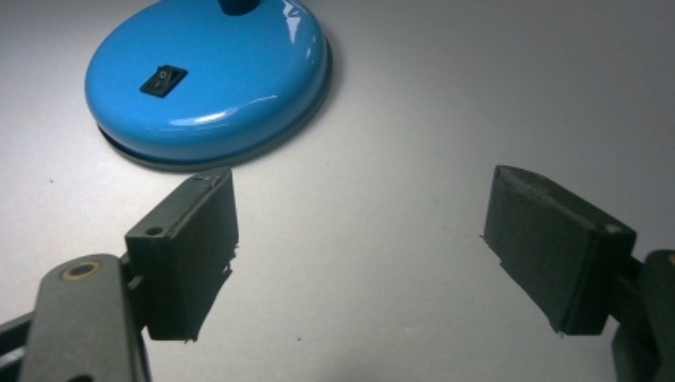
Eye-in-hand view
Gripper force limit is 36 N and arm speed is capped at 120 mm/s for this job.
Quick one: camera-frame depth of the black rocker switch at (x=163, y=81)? 0.179 m.
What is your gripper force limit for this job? 36 N
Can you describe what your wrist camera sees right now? I see a pale, plain surface with a glossy blue rounded base on it, which has a black switch on top. My two dark gripper fingers reach in from the left and right sides, and there is nothing between them but the bare surface.
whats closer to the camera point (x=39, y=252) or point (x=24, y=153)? Point (x=39, y=252).
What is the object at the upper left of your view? It is a shiny blue round base with a black switch, probably the base of a desk lamp.
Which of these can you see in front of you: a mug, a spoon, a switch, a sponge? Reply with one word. Switch
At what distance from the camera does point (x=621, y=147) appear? 0.170 m.
